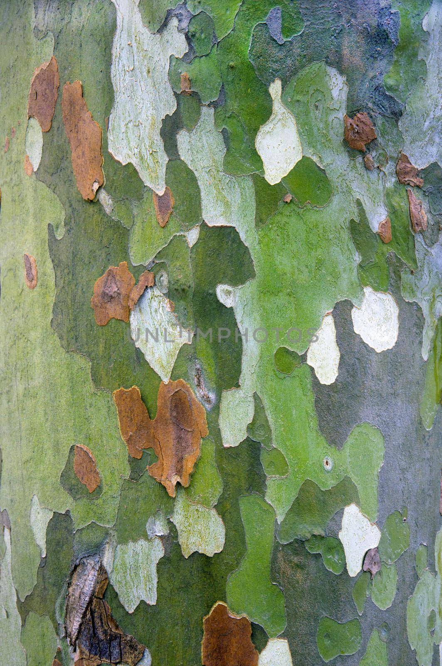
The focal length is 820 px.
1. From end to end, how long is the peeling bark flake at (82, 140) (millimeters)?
82 millimeters.
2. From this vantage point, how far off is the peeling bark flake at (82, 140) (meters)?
0.575 meters.
